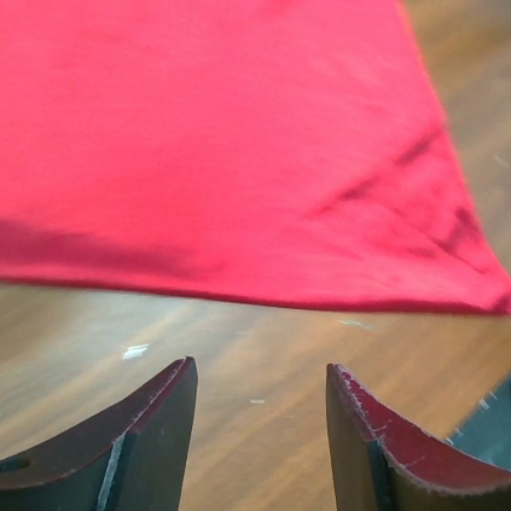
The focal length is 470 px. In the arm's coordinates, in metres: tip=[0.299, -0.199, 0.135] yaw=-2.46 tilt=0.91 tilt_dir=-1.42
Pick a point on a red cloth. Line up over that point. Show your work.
Red cloth: pixel (247, 150)
Where the gripper would land: (139, 319)
Offset right in the image ≈ 0.065 m
Offset up in the image ≈ 0.096 m
Image right, in the arm's axes = (cos(yaw), sin(yaw)) = (cos(-2.46), sin(-2.46)) = (-0.777, -0.630)
Image up, in the arm's axes = (-sin(yaw), cos(yaw)) = (0.630, -0.777)
Move = offset right * image right + offset up * image up = 0.065 * (-0.777, -0.630) + 0.096 * (0.630, -0.777) = (0.010, -0.116) m
Target = tip + move = (0.299, -0.199) + (0.010, -0.116) = (0.309, -0.315) m
Length of the move = sqrt(0.010^2 + (-0.116)^2) = 0.116 m
Lined up to begin with (within 0.02 m)? 0.116 >= 0.02, so no
